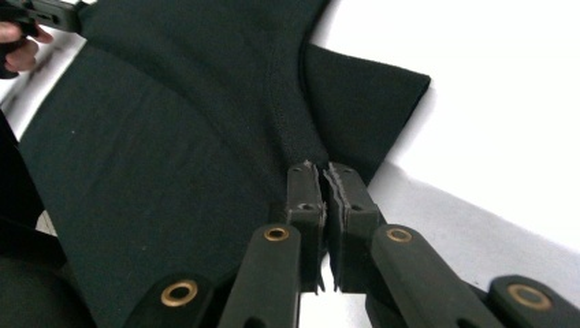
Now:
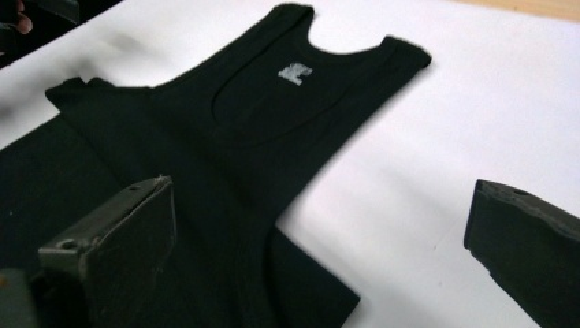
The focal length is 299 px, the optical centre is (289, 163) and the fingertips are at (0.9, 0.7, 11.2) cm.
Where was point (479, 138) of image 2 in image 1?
out of view
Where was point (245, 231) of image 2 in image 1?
[274, 57]
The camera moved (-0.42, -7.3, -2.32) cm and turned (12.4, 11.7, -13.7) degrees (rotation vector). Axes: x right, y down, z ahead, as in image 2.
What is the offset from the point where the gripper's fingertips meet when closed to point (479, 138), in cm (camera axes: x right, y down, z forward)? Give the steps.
In image 1: out of view, so can't triangulate
Depth by eye ≈ 20.6 cm
Right of the camera = (x − centre x) × depth ÷ focal length = (479 − 289) × 20.6 ÷ 299 = 13.1 cm
Down from the camera = (y − centre y) × depth ÷ focal length = (138 − 163) × 20.6 ÷ 299 = -1.7 cm
Offset = (right, down, depth) − fingertips = (13.1, -1.7, 20.6) − (0.9, 0.7, 11.2) = (12.2, -2.4, 9.4) cm
If I closed now, would that point be between the fingertips? no
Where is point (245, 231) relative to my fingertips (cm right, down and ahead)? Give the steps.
In image 1: (274, 57)
Lens distortion: small
With the camera's turn undone = (274, 57) rotated by (-12.4, -11.7, 13.7) degrees = (232, 116)
Parallax in y = 116 − 231 = -115 px
Pixels from centre = 116 − 163 = -47 px
Depth = (focal length × move down − pixels from centre × move ahead) ÷ parallax = (299 × (-7.3) − (-47) × (-2.32)) ÷ (-115) = (-2182.7 − 109.04) ÷ (-115) = -2291.74 ÷ (-115) = 19.9 cm
Right of the camera = (x − centre x) × depth ÷ focal length = (245 − 289) × 19.9 ÷ 299 = -2.9 cm
Down from the camera = (y − centre y) × depth ÷ focal length = (231 − 163) × 19.9 ÷ 299 = 4.5 cm
Offset = (right, down, depth) − fingertips = (-2.9, 4.5, 19.9) − (0.9, 0.7, 11.2) = (-3.8, 3.8, 8.7) cm
If I closed now, would that point be between the fingertips? no
